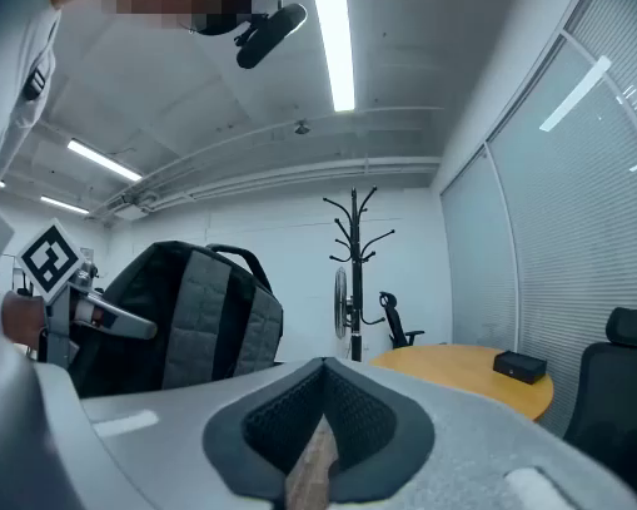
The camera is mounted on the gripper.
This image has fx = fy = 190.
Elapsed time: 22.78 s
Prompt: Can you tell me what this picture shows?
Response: It is a wide-angle view from a gripper in a white-walled office, with a black and grey bag, a coat stand, a round wooden-topped table, dark office chairs and a glass partition with blinds.

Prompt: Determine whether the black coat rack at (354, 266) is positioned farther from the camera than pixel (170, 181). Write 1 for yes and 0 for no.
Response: 0

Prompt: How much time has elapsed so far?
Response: 22.78 seconds have elapsed.

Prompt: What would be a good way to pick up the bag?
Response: Grip it by the dark handle loop on its top and lift steadily.

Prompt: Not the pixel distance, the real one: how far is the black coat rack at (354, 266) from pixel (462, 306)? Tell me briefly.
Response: Somewhere around 1.78m.

